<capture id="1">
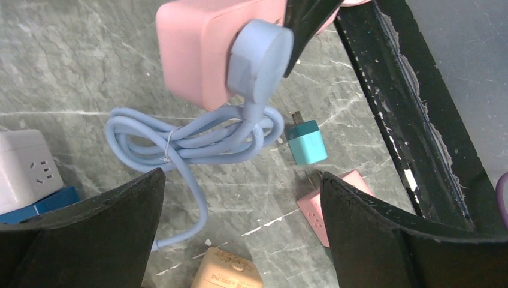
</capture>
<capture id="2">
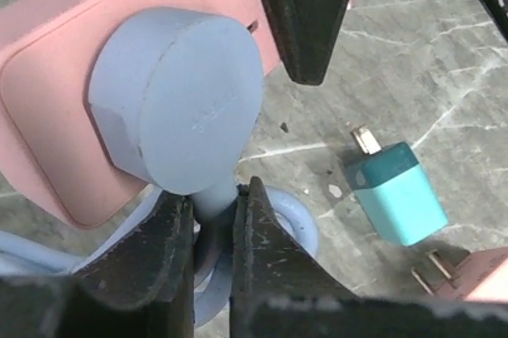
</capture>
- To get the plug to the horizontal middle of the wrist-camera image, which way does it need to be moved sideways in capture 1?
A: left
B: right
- B
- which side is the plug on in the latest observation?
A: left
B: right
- B
